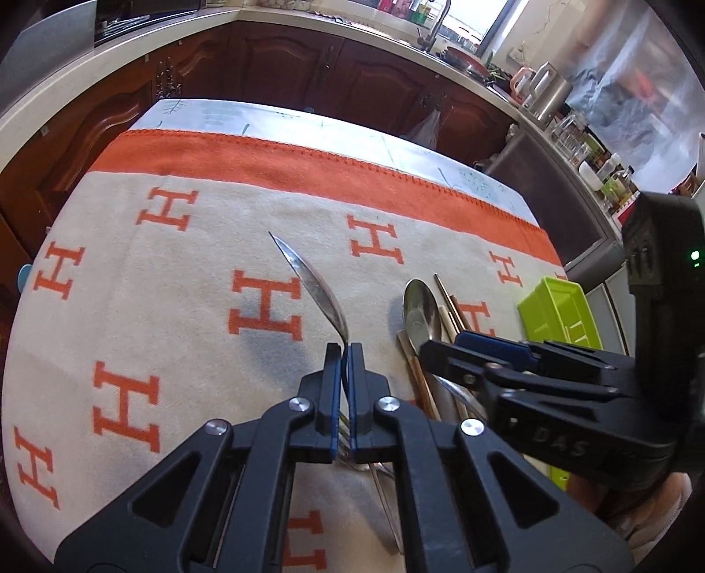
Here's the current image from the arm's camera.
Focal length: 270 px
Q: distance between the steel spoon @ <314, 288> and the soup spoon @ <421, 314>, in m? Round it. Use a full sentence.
A straight line from the steel spoon @ <314, 288> to the soup spoon @ <421, 314> would be 0.08 m long.
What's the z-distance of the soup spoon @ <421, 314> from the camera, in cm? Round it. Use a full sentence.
From where the picture was taken, the soup spoon @ <421, 314> is about 18 cm away.
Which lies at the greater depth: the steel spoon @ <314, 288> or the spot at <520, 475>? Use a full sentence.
Looking at the steel spoon @ <314, 288> and the spot at <520, 475>, the one further back is the steel spoon @ <314, 288>.
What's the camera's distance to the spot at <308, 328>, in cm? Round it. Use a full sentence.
From where the picture was taken, the spot at <308, 328> is about 17 cm away.
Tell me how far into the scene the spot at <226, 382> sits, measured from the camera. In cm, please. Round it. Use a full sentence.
The spot at <226, 382> appears at a camera distance of 13 cm.
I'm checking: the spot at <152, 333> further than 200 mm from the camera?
No.
